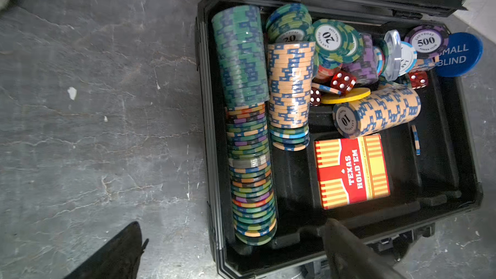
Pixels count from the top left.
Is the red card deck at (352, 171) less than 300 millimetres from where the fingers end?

Yes.

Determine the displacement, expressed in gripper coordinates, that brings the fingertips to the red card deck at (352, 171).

Right: 129 millimetres; down: 37 millimetres; forward: 95 millimetres.

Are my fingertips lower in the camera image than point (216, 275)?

No.

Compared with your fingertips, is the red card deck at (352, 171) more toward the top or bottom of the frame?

Top.

